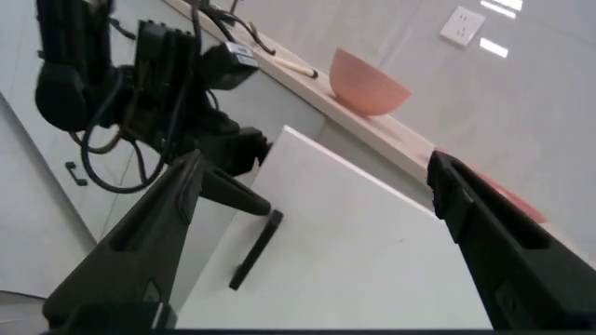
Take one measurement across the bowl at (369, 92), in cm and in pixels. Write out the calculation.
True span ≈ 12.3 cm
Endpoints: (331, 70), (395, 107)
Span in the image = √((395 - 331)² + (107 - 70)²) = 74 px
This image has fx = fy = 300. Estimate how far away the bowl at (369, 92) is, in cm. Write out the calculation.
Depth = focal length × true span / span in the image = 300 × 12.3 / 74 = 49.9 cm
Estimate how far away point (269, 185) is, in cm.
27.5
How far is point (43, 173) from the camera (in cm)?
105.7
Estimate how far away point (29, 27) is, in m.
1.062
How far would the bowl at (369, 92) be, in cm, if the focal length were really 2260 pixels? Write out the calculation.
Depth = focal length × true span / span in the image = 2260 × 12.3 / 74 = 375.6 cm
